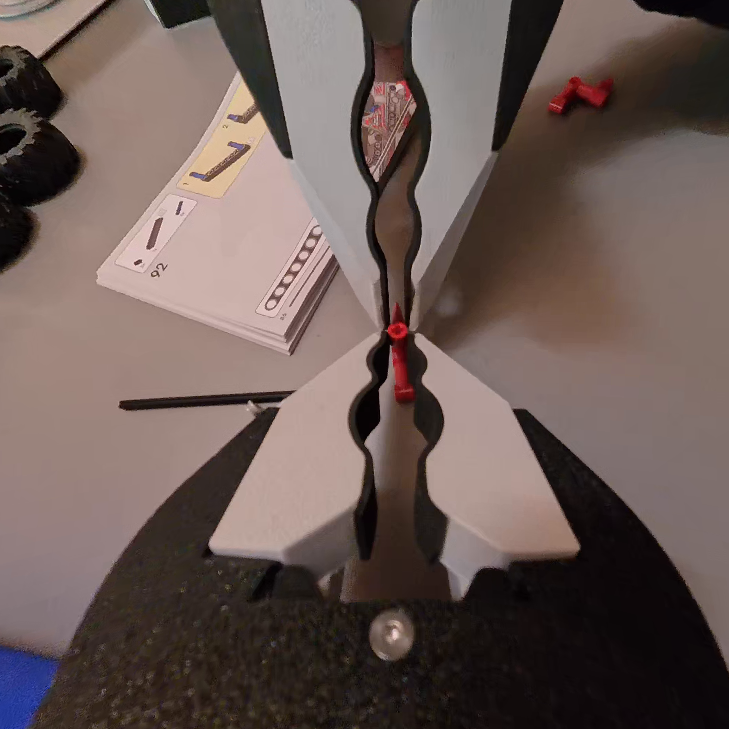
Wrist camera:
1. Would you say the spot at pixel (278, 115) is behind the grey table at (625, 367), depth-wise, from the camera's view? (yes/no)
No
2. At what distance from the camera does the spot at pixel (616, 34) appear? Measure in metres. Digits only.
0.229
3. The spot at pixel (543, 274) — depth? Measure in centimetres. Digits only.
17.4
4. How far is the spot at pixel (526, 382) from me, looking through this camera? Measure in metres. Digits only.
0.155
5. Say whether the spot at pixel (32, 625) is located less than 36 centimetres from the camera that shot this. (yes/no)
Yes
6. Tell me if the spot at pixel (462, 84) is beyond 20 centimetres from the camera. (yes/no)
No
